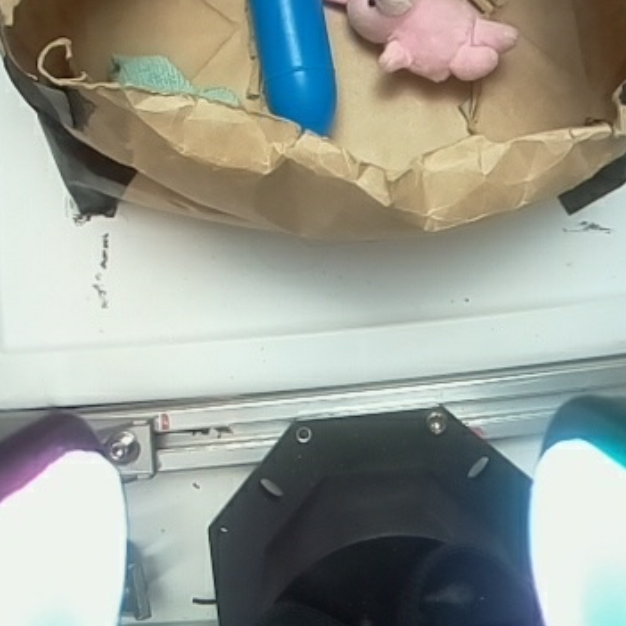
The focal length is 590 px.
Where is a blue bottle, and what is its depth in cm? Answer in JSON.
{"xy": [291, 40], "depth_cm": 25.9}
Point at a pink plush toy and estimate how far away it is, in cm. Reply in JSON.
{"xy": [434, 34], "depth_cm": 26.3}
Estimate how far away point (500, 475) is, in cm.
23.9
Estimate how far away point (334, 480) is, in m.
0.239
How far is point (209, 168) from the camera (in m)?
0.175
